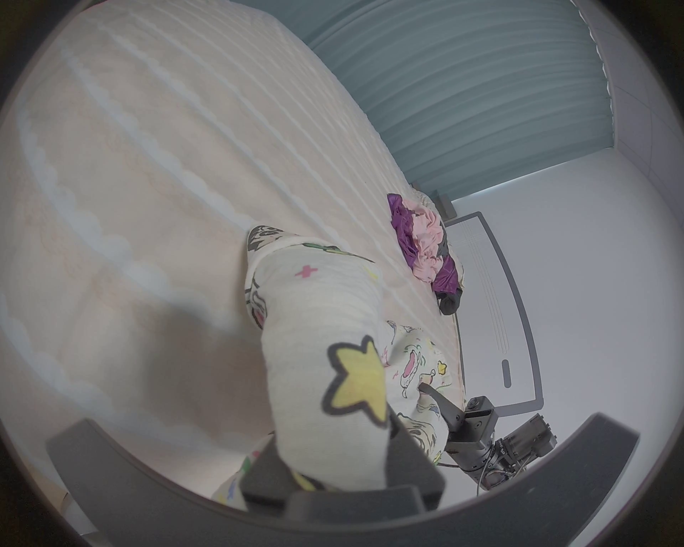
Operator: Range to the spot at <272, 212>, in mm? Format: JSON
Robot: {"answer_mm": 168}
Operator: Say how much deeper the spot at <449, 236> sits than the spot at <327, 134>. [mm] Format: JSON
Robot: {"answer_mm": 1054}
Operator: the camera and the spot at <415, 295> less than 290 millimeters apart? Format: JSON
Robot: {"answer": false}
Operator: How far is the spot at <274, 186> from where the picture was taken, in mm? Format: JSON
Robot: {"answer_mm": 179}
